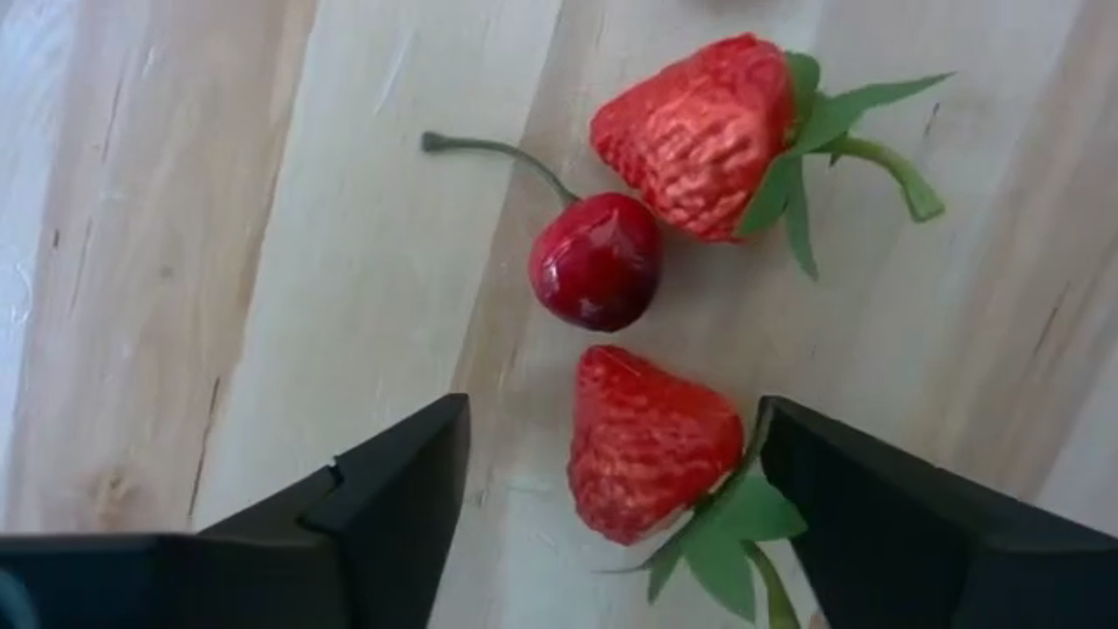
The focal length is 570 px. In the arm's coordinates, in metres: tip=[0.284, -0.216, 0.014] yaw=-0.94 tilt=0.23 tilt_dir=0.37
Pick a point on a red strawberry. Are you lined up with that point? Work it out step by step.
Red strawberry: at (650, 444)
Going straight down, the gripper lands at: (616, 420)
Gap right in the picture ≈ 0.003 m
Gap up in the picture ≈ 0.001 m
Picture right, in the arm's axes = (cos(yaw), sin(yaw)) = (cos(-0.94), sin(-0.94)) = (0.590, -0.808)
Picture up, in the arm's axes = (-sin(yaw), cos(yaw)) = (0.808, 0.590)
Move = gap right × picture right + gap up × picture up = 0.003 × (0.590, -0.808) + 0.001 × (0.808, 0.590) = (0.003, -0.002) m
Goal = tip + move = (0.284, -0.216) + (0.003, -0.002) = (0.287, -0.218) m
Distance to move = √(0.003² + (-0.002)²) = 0.004 m
Lined up (within 0.02 m)? 0.004 < 0.02, so yes
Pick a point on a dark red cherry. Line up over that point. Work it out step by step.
Dark red cherry: at (596, 262)
Going straight down, the gripper lands at: (616, 420)
Gap right in the picture ≈ -0.005 m
Gap up in the picture ≈ 0.031 m
Picture right, in the arm's axes = (cos(yaw), sin(yaw)) = (cos(-0.94), sin(-0.94)) = (0.590, -0.808)
Picture up, in the arm's axes = (-sin(yaw), cos(yaw)) = (0.808, 0.590)
Move = gap right × picture right + gap up × picture up = -0.005 × (0.590, -0.808) + 0.031 × (0.808, 0.590) = (0.022, 0.022) m
Goal = tip + move = (0.284, -0.216) + (0.022, 0.022) = (0.306, -0.194) m
Distance to move = √(0.022² + 0.022²) = 0.031 m
Lined up before moving (within 0.02 m)? 0.031 ≥ 0.02, so no
